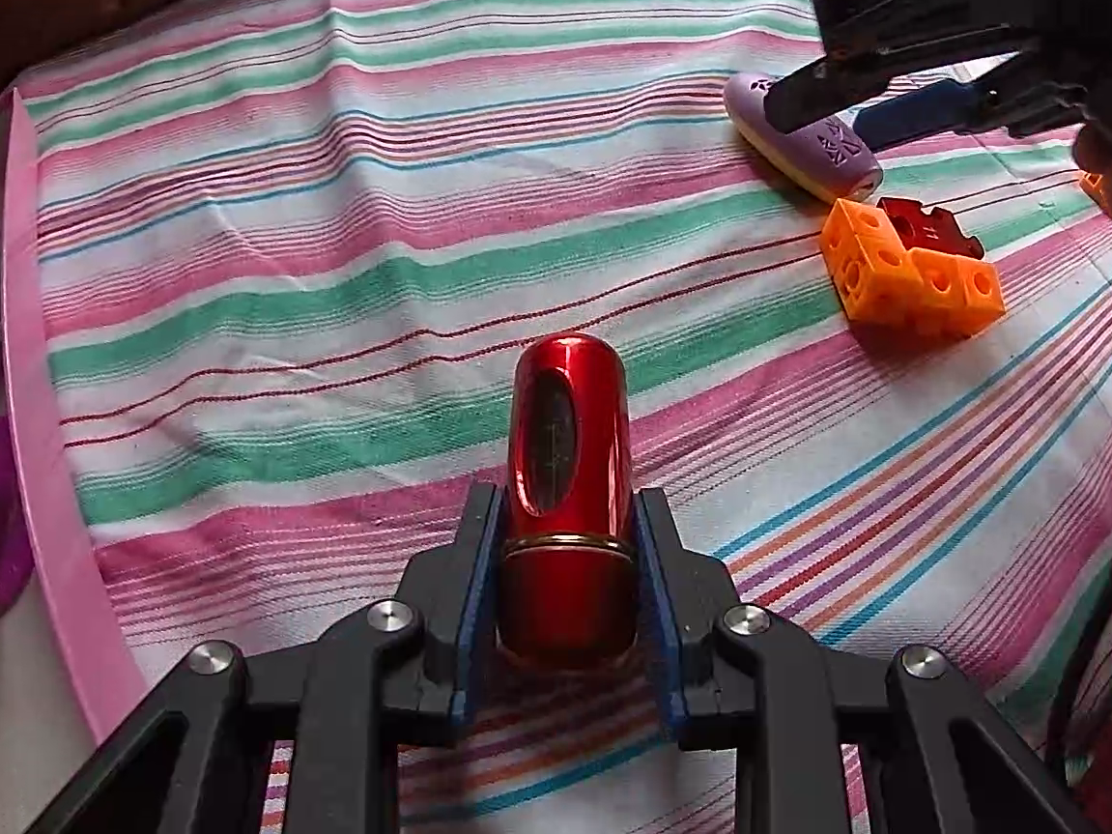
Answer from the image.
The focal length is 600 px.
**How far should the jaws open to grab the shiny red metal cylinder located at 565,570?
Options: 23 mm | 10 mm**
23 mm

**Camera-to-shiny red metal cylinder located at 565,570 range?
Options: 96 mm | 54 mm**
96 mm

